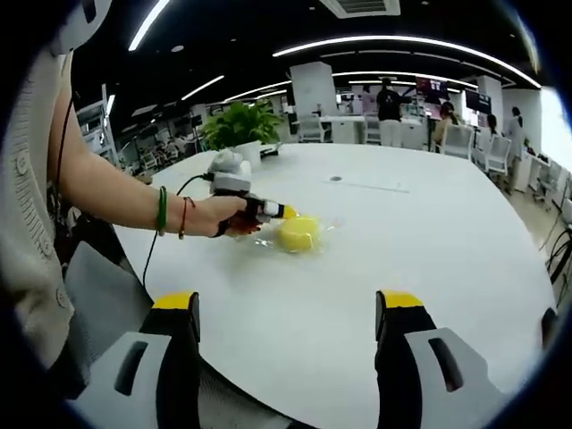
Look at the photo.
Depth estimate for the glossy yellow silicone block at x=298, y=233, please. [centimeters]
That's 33.7cm.
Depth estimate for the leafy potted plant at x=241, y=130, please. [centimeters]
That's 73.4cm.
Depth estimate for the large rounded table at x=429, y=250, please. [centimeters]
That's 27.3cm.
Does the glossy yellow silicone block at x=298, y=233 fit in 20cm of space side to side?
yes
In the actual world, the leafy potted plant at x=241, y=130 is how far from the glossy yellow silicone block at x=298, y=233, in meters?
Best guess: 0.593m.
